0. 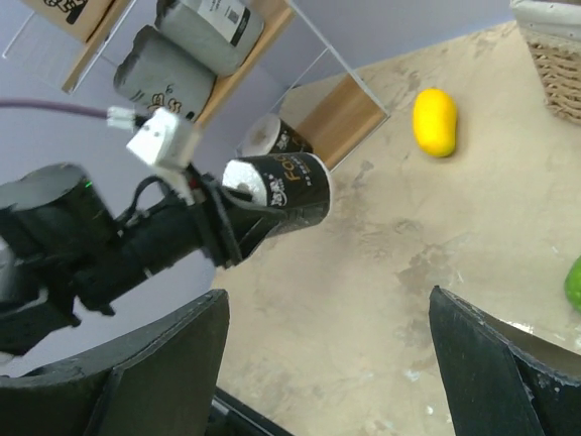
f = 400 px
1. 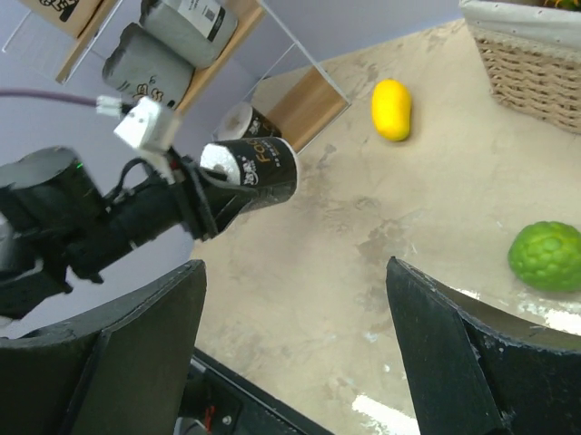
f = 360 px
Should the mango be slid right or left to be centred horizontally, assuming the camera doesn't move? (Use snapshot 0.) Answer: left
